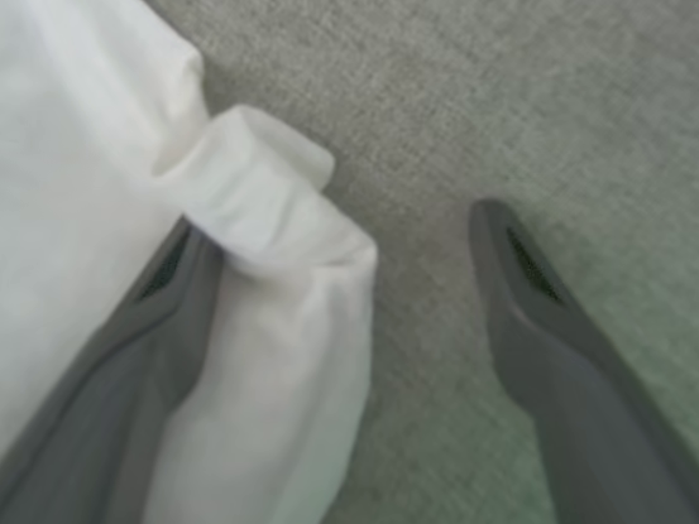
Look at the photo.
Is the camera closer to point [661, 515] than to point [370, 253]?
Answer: Yes.
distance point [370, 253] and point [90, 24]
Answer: approx 5.7cm
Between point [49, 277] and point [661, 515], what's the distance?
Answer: They're about 8.9cm apart.
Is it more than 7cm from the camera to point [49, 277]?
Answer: Yes.
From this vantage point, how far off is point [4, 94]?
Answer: The camera is 9.7cm from point [4, 94].
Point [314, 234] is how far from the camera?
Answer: Approximately 9.0cm.
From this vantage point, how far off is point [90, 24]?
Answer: About 9.3cm from the camera.
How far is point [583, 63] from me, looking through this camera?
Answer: About 9.3cm.
